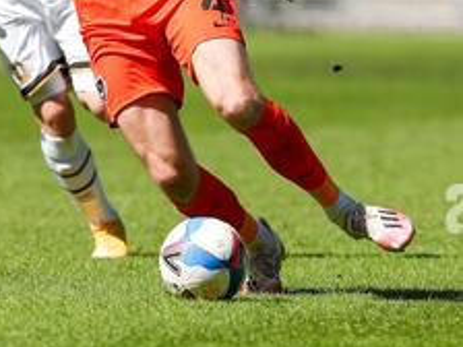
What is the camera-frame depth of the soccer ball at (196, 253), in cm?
1402.3
